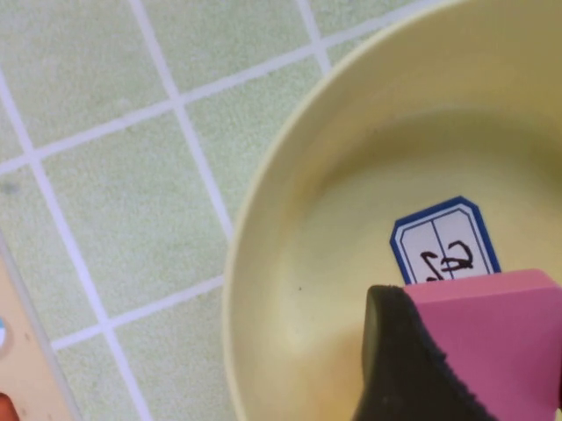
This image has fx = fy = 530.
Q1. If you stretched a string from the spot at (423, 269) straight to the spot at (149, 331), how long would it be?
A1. approximately 9 cm

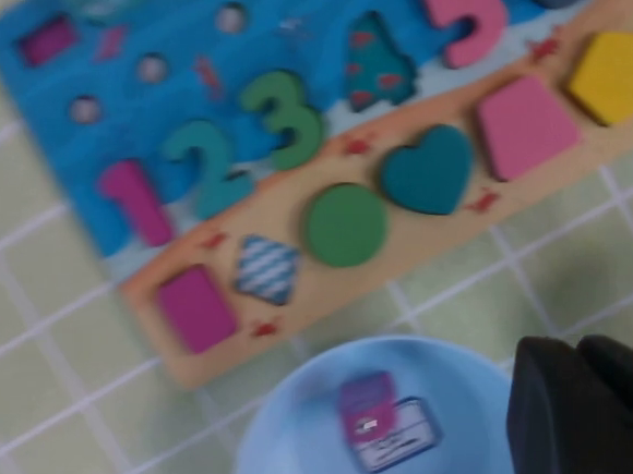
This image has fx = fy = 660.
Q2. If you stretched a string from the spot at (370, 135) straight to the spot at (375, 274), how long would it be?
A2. approximately 6 cm

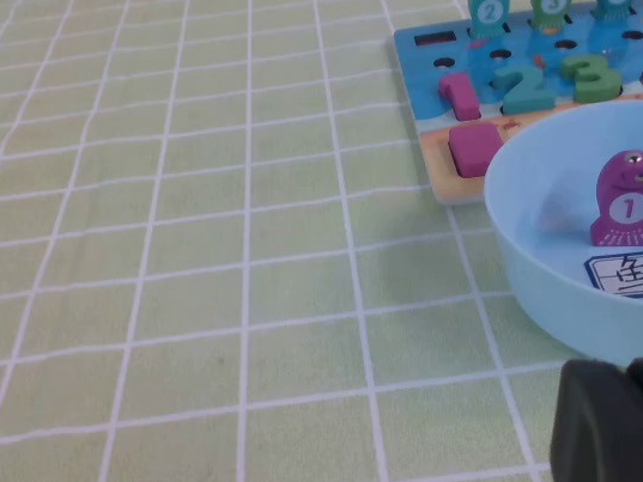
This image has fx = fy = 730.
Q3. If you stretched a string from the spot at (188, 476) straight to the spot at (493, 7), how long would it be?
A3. approximately 37 cm

